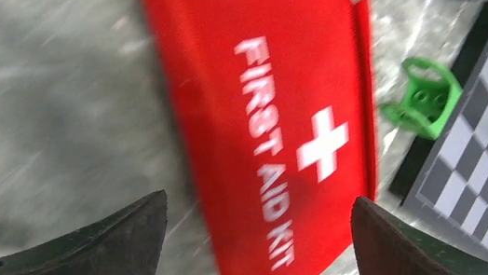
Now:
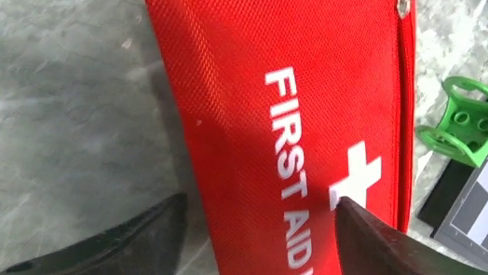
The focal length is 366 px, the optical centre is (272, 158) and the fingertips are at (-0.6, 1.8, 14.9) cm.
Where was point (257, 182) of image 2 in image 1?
[234, 141]
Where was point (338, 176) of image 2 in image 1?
[307, 137]
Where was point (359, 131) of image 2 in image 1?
[325, 98]
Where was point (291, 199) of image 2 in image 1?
[265, 156]
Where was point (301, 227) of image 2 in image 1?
[275, 182]
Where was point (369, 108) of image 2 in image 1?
[332, 78]
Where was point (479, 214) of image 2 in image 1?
[444, 188]
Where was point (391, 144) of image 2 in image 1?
[354, 112]
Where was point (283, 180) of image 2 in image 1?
[256, 138]
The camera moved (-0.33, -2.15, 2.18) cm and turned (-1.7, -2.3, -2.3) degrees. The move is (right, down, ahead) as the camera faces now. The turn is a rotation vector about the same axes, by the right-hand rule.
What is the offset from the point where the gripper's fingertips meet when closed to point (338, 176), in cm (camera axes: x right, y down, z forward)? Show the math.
Match in image 1: (307, 137)
Lens distortion: small
Without the rotation = (307, 137) rotated by (1.7, 2.3, 2.3) degrees = (323, 128)
Shift in y = 128 − 176 = -48 px
Pixels from centre = 128 − 158 = -30 px
Depth = (focal length × move down − pixels from centre × move ahead) ÷ shift = (366 × (-2.15) − (-30) × 2.18) ÷ (-48) = (-786.9 − (-65.4)) ÷ (-48) = -721.5 ÷ (-48) = 15.0 cm
Right of the camera = (x − centre x) × depth ÷ focal length = (338 − 272) × 15.0 ÷ 366 = 2.7 cm
Down from the camera = (y − centre y) × depth ÷ focal length = (176 − 158) × 15.0 ÷ 366 = 0.7 cm
From the fingertips = (right, down, depth) − fingertips = (2.7, 0.7, 15.0) − (-0.6, 1.8, 14.9) = (3.3, -1.1, 0.1) cm
Is that point where the fingertips would close? maybe
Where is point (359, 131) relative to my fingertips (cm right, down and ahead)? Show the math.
Match in image 1: (325, 98)
Lens distortion: small
Without the rotation = (325, 98) rotated by (1.7, 2.3, 2.3) degrees = (343, 89)
Shift in y = 89 − 131 = -42 px
Pixels from centre = 89 − 158 = -69 px
Depth = (focal length × move down − pixels from centre × move ahead) ÷ shift = (366 × (-2.15) − (-69) × 2.18) ÷ (-42) = (-786.9 − (-150.42)) ÷ (-42) = -636.48 ÷ (-42) = 15.2 cm
Right of the camera = (x − centre x) × depth ÷ focal length = (359 − 272) × 15.2 ÷ 366 = 3.6 cm
Down from the camera = (y − centre y) × depth ÷ focal length = (131 − 158) × 15.2 ÷ 366 = -1.1 cm
From the fingertips = (right, down, depth) − fingertips = (3.6, -1.1, 15.2) − (-0.6, 1.8, 14.9) = (4.2, -2.9, 0.3) cm
Is that point where the fingertips would close? no
